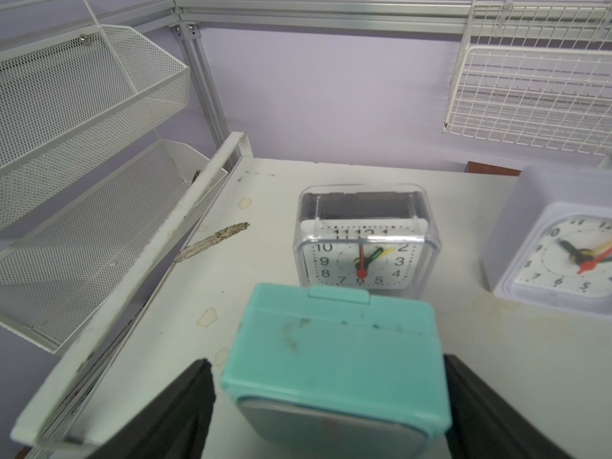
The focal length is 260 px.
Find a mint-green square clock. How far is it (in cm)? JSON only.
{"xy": [337, 357], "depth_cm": 6.8}
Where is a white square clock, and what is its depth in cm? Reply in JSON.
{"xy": [591, 254], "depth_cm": 11.3}
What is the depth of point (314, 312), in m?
0.078
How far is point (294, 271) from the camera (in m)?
0.158
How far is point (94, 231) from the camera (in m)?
0.409
